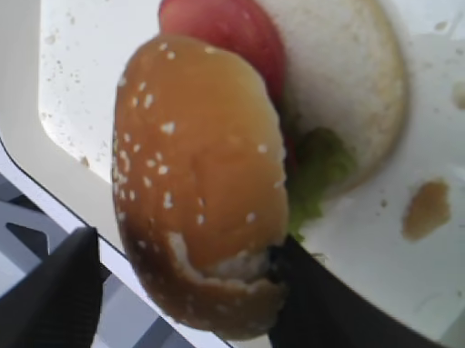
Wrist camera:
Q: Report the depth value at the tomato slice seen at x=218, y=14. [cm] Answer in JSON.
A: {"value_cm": 14.3}
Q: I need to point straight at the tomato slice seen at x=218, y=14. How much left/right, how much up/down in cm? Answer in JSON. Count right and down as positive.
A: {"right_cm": 1.2, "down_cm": -5.9}
